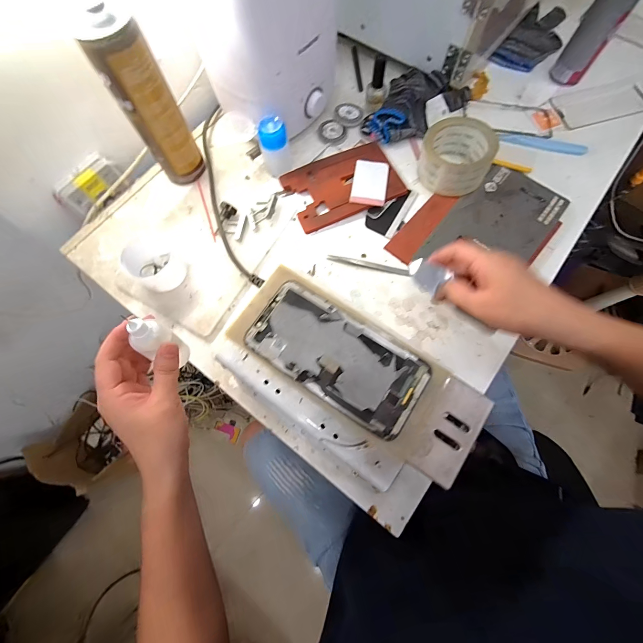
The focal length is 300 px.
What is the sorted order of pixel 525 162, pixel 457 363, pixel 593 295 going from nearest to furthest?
pixel 457 363 → pixel 525 162 → pixel 593 295

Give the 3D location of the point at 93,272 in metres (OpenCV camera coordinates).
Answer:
(-0.328, -0.070, 0.438)

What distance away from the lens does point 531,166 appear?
1.560 feet

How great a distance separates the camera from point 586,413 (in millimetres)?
1052

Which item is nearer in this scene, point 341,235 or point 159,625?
point 159,625

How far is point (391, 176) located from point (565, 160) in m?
0.27

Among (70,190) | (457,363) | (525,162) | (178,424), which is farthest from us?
(525,162)

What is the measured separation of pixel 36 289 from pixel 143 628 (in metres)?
0.64

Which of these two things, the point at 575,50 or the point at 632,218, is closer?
the point at 575,50

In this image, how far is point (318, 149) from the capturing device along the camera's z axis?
1.629ft

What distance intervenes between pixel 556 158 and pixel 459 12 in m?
0.25

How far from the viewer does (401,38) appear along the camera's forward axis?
491mm

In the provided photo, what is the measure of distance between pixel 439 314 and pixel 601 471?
1.09m

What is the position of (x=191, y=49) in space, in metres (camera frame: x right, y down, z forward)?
(-0.192, -0.401, 0.449)

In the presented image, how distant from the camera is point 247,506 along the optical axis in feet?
3.50

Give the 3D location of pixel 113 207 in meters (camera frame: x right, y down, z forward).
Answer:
(-0.321, -0.176, 0.470)

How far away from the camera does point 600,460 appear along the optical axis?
1.01m

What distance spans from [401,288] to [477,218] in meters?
0.15

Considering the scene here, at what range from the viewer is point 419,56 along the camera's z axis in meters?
0.49

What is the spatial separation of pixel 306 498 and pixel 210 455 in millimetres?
644

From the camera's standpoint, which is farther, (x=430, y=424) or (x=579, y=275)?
(x=579, y=275)

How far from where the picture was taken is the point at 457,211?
437 mm

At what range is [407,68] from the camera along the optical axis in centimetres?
50.8
